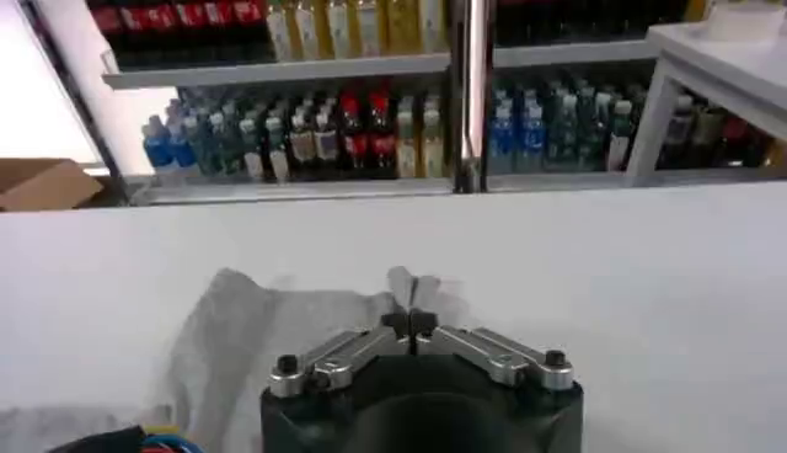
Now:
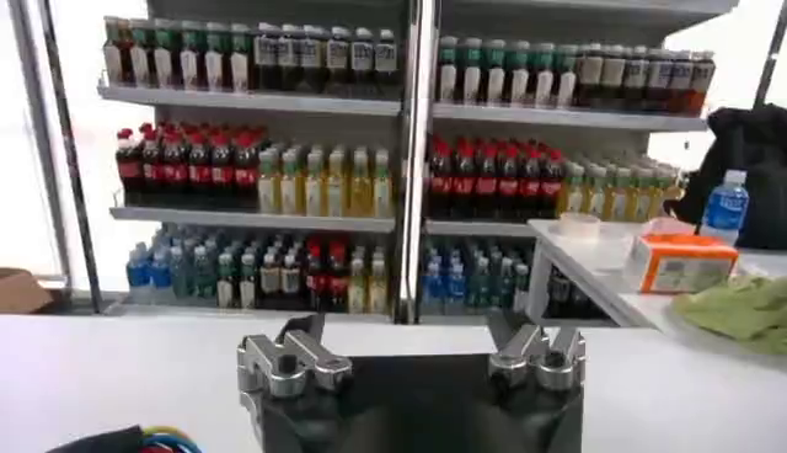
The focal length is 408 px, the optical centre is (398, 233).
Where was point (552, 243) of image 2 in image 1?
[699, 53]
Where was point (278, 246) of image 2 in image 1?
[308, 105]
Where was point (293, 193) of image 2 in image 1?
[313, 29]
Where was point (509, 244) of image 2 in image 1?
[603, 75]
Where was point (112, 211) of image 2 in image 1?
[106, 79]
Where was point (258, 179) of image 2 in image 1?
[266, 13]
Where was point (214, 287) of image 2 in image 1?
[242, 161]
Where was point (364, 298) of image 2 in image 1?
[417, 159]
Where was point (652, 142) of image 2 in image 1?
out of view
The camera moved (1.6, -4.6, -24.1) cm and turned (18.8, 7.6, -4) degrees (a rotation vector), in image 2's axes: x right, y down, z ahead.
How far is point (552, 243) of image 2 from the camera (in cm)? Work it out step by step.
Match in image 1: (699, 53)
Lens distortion: small
Corrected for the turn = (699, 53) rotated by (-18.8, -7.6, 4) degrees = (611, 221)
Parallax in x = 611 − 552 = 59 px
Pixels from centre = 611 − 398 = 213 px
Depth = (focal length × move right − pixels from centre × move ahead) ÷ parallax = (408 × 1.6 − 213 × (-24.1)) ÷ 59 = (652.8 − (-5133.3)) ÷ 59 = 5786.1 ÷ 59 = 98.1 cm
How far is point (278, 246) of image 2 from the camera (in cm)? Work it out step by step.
Match in image 1: (308, 105)
Lens distortion: small
Corrected for the turn = (308, 105) rotated by (-18.8, -7.6, 4) degrees = (259, 233)
Parallax in x = 259 − 278 = -19 px
Pixels from centre = 259 − 398 = -139 px
Depth = (focal length × move right − pixels from centre × move ahead) ÷ parallax = (408 × 1.6 − (-139) × (-24.1)) ÷ (-19) = (652.8 − 3349.9) ÷ (-19) = -2697.1 ÷ (-19) = 142.0 cm
